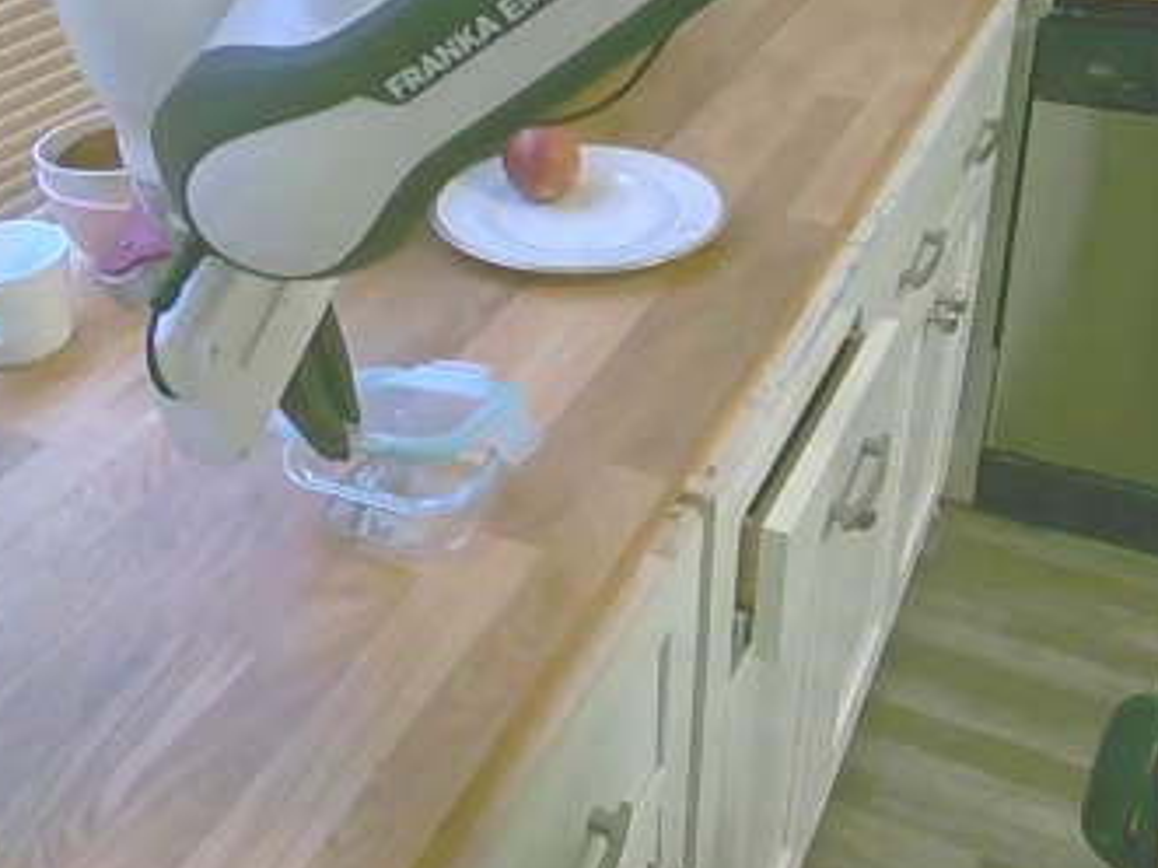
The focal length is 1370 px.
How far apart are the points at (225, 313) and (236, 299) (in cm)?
1.0
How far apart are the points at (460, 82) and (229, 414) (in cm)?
24.3
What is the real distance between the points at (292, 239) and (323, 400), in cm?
25.9
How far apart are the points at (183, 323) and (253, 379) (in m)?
0.052
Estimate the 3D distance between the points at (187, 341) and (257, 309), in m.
0.053
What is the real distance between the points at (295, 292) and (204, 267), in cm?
6.5
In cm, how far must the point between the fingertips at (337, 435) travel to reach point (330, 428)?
2.6
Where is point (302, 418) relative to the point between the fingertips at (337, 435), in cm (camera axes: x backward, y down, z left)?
2.5, -1.3, 1.8
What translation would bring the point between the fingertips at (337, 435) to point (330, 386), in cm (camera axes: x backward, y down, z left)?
3.6, -3.1, 0.2
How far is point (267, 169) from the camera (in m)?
0.471
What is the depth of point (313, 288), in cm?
69.7
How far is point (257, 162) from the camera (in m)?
0.471
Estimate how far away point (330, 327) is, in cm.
73.3
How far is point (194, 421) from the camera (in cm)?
62.6
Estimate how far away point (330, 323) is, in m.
0.733
